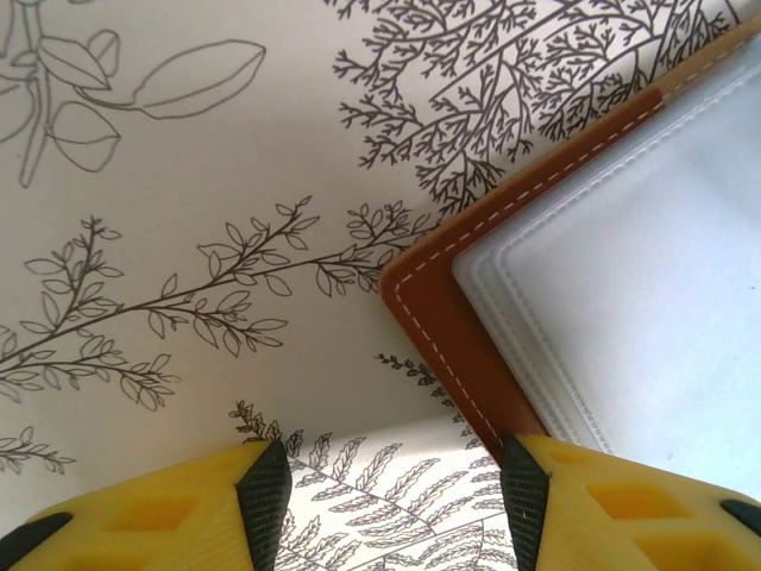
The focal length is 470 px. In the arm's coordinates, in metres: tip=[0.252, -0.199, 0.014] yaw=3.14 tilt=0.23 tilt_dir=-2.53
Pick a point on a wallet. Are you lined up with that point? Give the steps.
Wallet: pixel (583, 308)
Spot straight below the gripper: (390, 446)
Offset right in the picture ≈ 0.033 m
Offset up in the picture ≈ 0.033 m
Picture right, in the arm's axes = (cos(yaw), sin(yaw)) = (cos(3.14), sin(3.14)) = (-1.000, 0.002)
Picture up, in the arm's axes = (-sin(yaw), cos(yaw)) = (-0.002, -1.000)
Move = offset right × picture right + offset up × picture up = 0.033 × (-1.000, 0.002) + 0.033 × (-0.002, -1.000) = (-0.033, -0.033) m
New position = tip + move = (0.252, -0.199) + (-0.033, -0.033) = (0.219, -0.232) m
Distance to move = √((-0.033)² + (-0.033)²) = 0.047 m
Lined up (within 0.02 m)? 0.047 ≥ 0.02, so no
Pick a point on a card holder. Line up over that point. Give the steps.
Card holder: pixel (505, 386)
Spot straight below the gripper: (390, 446)
Offset right in the picture ≈ 0.021 m
Offset up in the picture ≈ 0.017 m
Picture right, in the arm's axes = (cos(yaw), sin(yaw)) = (cos(3.14), sin(3.14)) = (-1.000, 0.002)
Picture up, in the arm's axes = (-sin(yaw), cos(yaw)) = (-0.002, -1.000)
Move = offset right × picture right + offset up × picture up = 0.021 × (-1.000, 0.002) + 0.017 × (-0.002, -1.000) = (-0.021, -0.017) m
New position = tip + move = (0.252, -0.199) + (-0.021, -0.017) = (0.231, -0.216) m
Distance to move = √((-0.021)² + (-0.017)²) = 0.027 m
Lined up before moving (within 0.02 m)? 0.027 ≥ 0.02, so no
